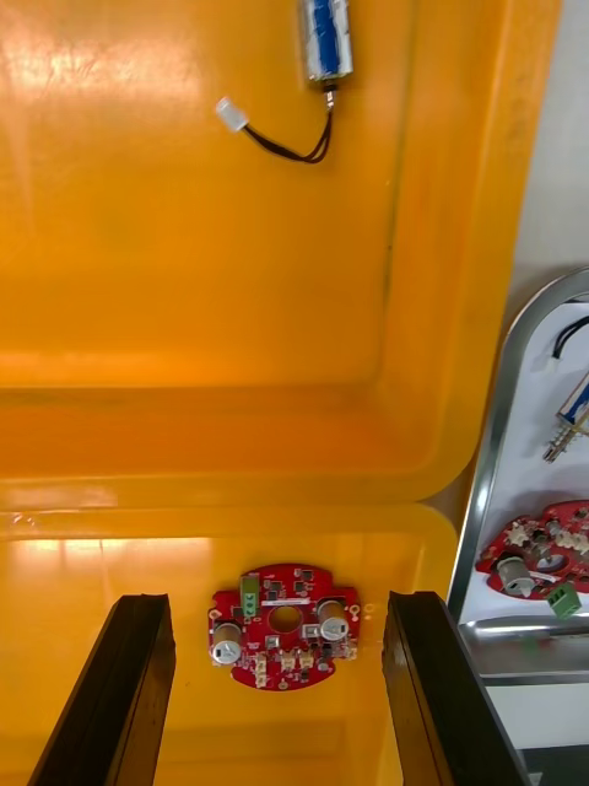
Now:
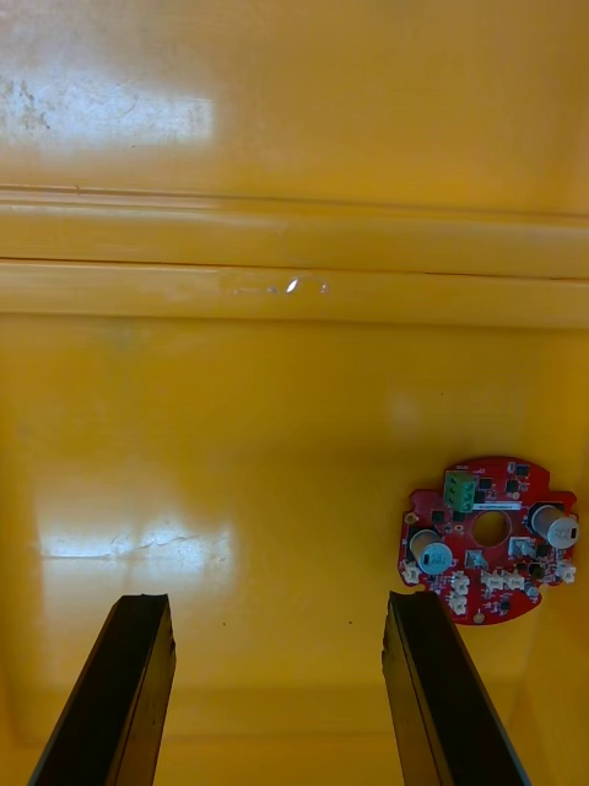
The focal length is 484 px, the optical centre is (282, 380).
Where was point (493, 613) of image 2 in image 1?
[295, 681]
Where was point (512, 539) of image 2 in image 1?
[304, 626]
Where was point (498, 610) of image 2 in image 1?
[299, 679]
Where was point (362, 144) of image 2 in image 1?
[119, 343]
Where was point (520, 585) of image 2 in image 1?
[310, 663]
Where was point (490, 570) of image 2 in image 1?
[288, 650]
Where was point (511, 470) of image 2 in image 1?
[297, 575]
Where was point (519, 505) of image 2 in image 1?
[308, 600]
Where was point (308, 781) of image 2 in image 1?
out of view
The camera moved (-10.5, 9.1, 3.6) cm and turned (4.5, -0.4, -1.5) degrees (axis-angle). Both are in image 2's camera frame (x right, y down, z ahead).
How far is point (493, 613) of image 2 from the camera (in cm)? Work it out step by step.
Same point in image 1: (295, 681)
Lens distortion: small
With the camera's turn undone = (295, 681) rotated by (-4.5, 0.4, 1.5) degrees = (290, 737)
Disparity in x = 290 − 493 = -203 px
Pixels from centre = 290 − 282 = 8 px
Depth = (focal length × move right − pixels from centre × move ahead) / disparity = (484 × (-10.5) − 8 × 3.6) / (-203) = (-5082 − 28.8) / (-203) = -5110.8 / (-203) = 25.2 cm
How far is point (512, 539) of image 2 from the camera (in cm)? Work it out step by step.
Same point in image 1: (304, 626)
Lens distortion: small
With the camera's turn undone = (304, 626) rotated by (-4.5, 0.4, 1.5) degrees = (301, 677)
Disparity in x = 301 − 512 = -211 px
Pixels from centre = 301 − 282 = 19 px
Depth = (focal length × move right − pixels from centre × move ahead) / disparity = (484 × (-10.5) − 19 × 3.6) / (-211) = (-5082 − 68.4) / (-211) = -5150.4 / (-211) = 24.4 cm
